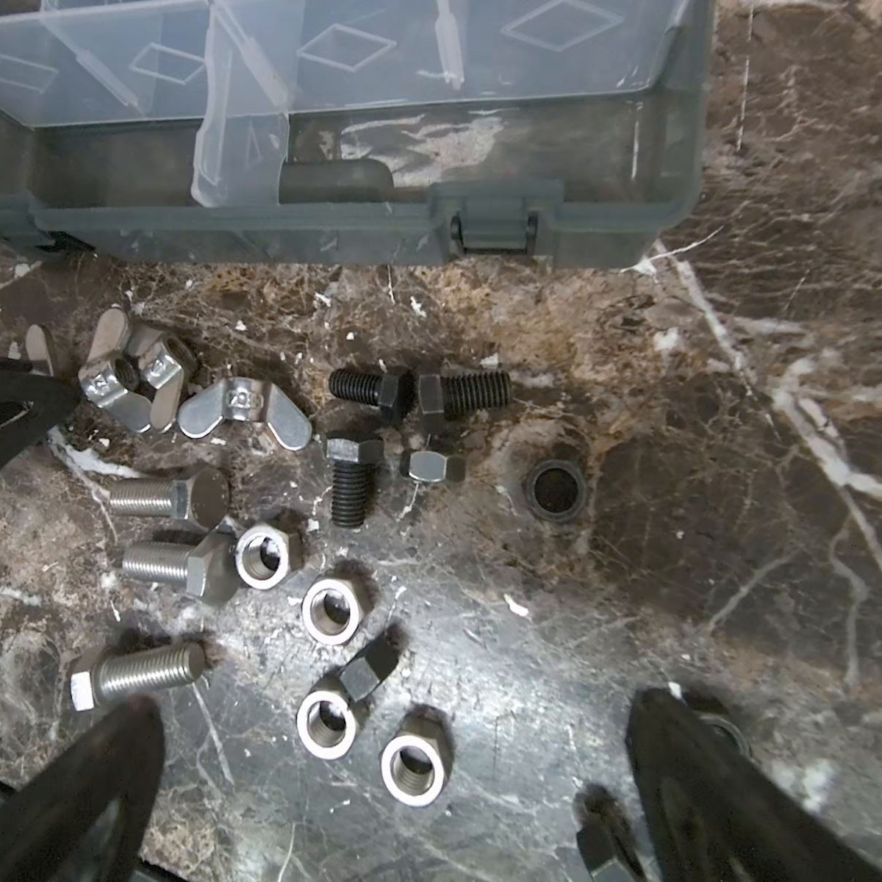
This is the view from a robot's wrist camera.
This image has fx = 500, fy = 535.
the organiser box near <305, 230> in-plane fingertip correction (inches): left: 1.2 and up: 2.8
fingertip approach offset of the hex nuts near <333, 608> (inches): 3.5
the organiser box near <305, 230> forward distance from tips along the approach axis (inches): 4.4
the hex nuts near <333, 608> left-right offset from the fingertips (inches): left: 1.1
